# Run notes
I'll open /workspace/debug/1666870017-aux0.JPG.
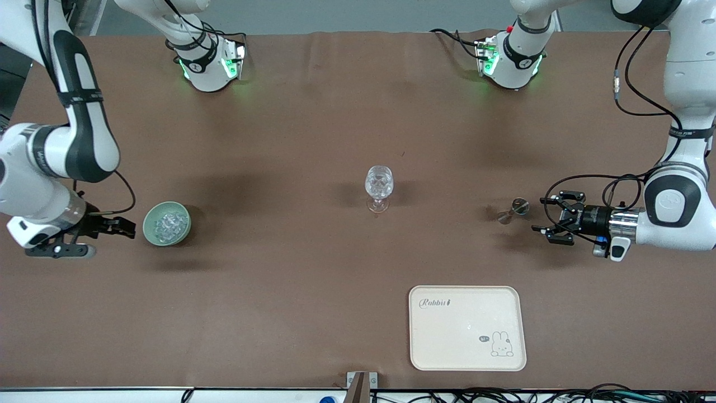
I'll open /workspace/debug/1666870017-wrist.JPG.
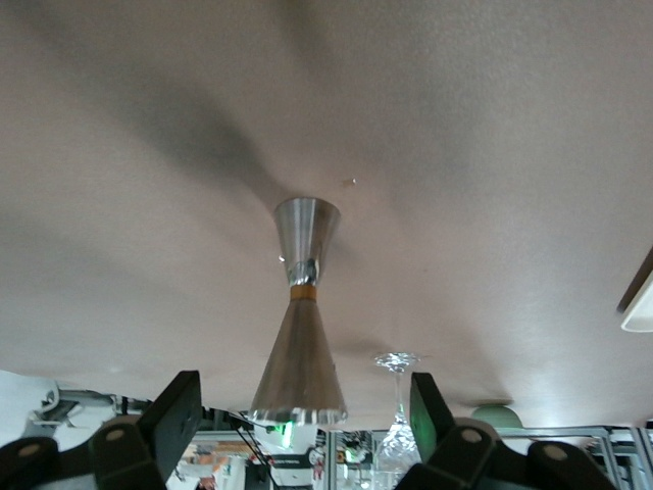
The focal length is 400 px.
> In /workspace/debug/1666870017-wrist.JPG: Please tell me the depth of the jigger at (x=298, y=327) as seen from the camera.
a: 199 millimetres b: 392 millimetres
a
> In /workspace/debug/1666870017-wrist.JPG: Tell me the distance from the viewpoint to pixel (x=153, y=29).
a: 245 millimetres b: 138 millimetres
b
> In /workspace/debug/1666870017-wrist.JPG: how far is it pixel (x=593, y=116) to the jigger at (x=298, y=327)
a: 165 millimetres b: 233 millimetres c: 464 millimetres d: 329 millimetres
a
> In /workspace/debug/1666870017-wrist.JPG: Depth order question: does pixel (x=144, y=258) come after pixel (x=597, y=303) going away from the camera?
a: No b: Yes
a
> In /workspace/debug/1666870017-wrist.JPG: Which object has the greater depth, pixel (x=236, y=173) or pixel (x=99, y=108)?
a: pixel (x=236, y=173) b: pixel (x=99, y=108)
a
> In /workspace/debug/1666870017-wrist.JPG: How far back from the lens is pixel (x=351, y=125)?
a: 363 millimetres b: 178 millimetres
b
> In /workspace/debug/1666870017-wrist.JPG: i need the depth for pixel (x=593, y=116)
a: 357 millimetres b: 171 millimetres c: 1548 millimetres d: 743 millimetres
b
